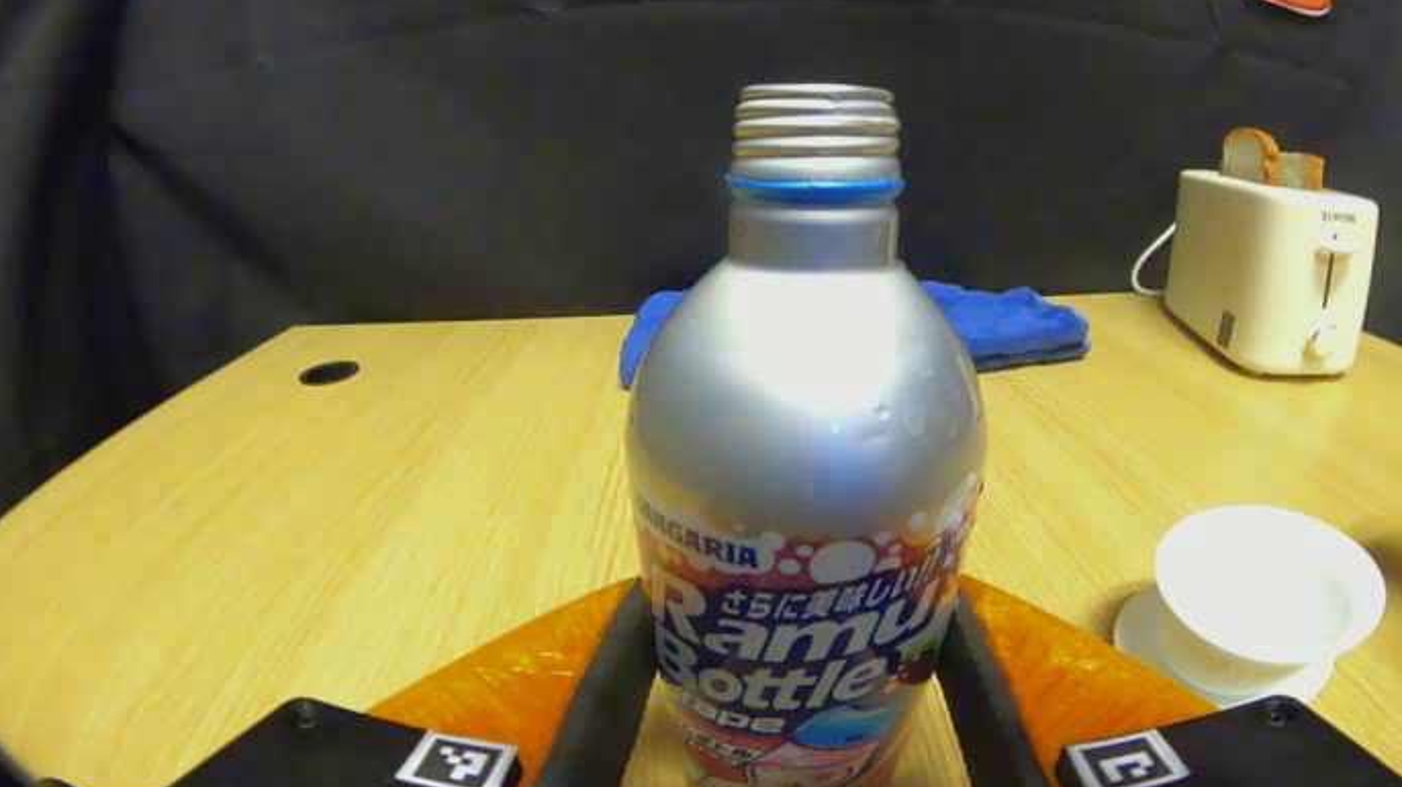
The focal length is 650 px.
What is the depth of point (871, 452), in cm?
8.4
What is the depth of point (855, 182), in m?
0.088
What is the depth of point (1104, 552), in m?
0.227
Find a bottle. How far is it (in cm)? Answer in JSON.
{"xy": [804, 411], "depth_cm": 8.4}
